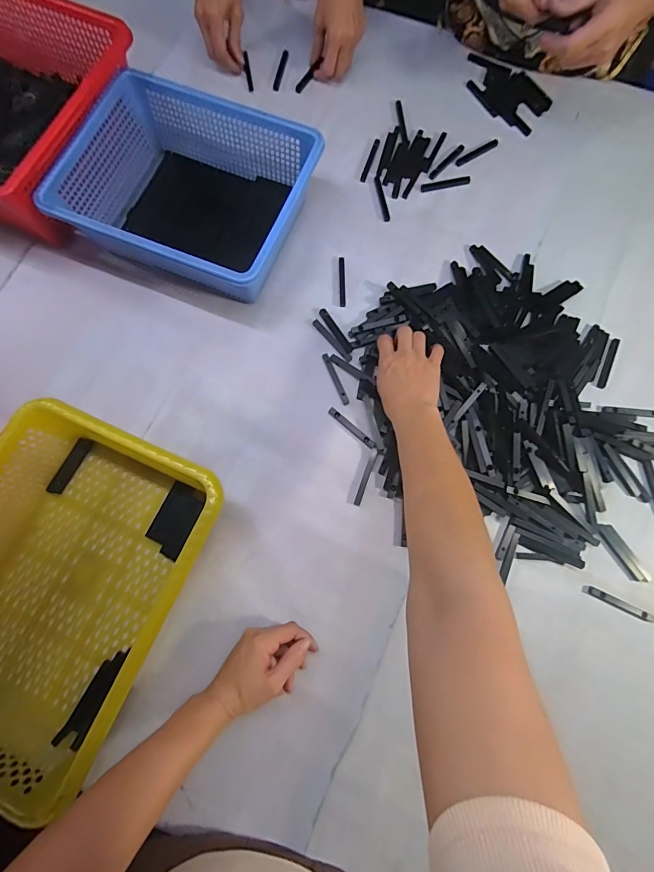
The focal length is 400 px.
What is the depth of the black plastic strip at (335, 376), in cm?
53.7
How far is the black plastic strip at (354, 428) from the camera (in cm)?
52.1
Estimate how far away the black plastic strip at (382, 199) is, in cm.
59.9
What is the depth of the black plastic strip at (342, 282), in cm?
57.2
